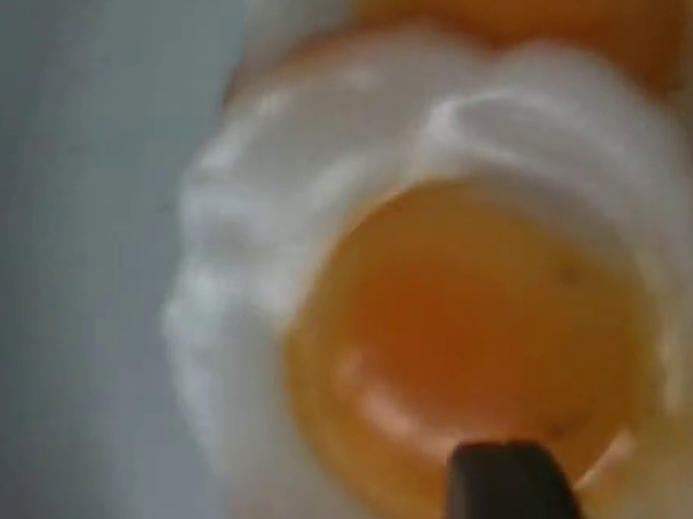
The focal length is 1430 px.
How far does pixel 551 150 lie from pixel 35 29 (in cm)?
7.4

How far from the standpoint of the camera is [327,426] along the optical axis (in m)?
0.165

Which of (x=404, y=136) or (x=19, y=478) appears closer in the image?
(x=404, y=136)

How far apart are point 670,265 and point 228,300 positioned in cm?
5.1

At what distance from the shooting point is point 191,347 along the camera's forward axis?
0.580 ft

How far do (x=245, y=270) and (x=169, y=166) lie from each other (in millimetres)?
28

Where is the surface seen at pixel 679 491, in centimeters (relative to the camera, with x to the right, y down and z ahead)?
(3.3, 2.3, 15.1)

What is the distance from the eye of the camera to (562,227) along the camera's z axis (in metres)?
0.152

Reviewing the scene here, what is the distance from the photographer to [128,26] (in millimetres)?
187

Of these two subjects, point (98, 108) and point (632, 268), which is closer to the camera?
point (632, 268)

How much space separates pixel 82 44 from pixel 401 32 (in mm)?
50

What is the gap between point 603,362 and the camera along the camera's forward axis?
5.94 inches

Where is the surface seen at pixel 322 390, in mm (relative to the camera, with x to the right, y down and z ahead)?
(-3, 15, 163)

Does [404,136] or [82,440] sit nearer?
[404,136]

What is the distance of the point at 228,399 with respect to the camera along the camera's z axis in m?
0.175

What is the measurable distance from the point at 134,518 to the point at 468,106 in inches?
3.21

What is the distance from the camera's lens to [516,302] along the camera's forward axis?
0.499ft

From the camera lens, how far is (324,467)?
0.169 meters

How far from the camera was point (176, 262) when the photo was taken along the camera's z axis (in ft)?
0.627

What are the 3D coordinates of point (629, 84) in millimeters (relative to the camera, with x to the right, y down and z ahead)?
(29, -18, 152)
